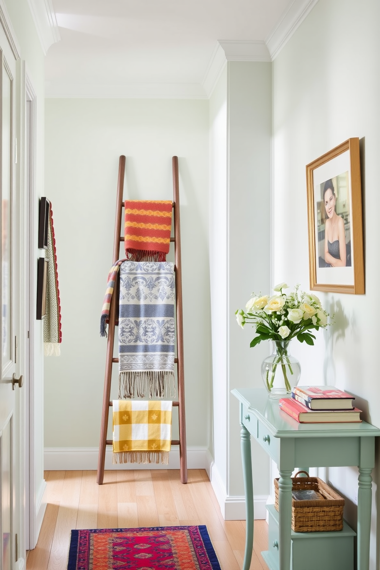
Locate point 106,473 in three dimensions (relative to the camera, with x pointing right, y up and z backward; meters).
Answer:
(-0.57, -1.28, -3.75)

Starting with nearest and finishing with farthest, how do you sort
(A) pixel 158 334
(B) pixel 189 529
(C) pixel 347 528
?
(C) pixel 347 528, (B) pixel 189 529, (A) pixel 158 334

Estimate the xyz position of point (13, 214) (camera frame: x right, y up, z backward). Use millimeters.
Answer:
(-653, 262, -2041)

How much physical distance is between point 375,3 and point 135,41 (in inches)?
63.1

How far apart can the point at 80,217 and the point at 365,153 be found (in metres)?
2.36

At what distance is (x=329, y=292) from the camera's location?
219 cm

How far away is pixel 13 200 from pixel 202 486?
90.7 inches

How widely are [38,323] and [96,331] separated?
0.98m

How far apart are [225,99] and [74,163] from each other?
1.21 meters

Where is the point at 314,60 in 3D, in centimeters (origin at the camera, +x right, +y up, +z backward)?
(54, 97, -240)

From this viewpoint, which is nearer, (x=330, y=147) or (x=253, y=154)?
(x=330, y=147)

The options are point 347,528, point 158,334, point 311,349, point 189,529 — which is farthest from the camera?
point 158,334

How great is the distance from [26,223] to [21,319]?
1.62ft

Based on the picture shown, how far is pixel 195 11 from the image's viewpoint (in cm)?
268

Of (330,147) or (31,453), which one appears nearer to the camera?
(330,147)

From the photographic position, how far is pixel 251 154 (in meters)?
3.10

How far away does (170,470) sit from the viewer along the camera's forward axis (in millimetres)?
3842

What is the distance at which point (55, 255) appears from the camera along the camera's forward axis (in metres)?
3.16

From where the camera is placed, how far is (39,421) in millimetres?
2938

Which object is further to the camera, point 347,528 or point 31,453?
point 31,453

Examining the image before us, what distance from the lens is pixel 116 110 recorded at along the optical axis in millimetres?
3830

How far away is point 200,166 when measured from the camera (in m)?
3.88

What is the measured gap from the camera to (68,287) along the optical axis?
3811 millimetres
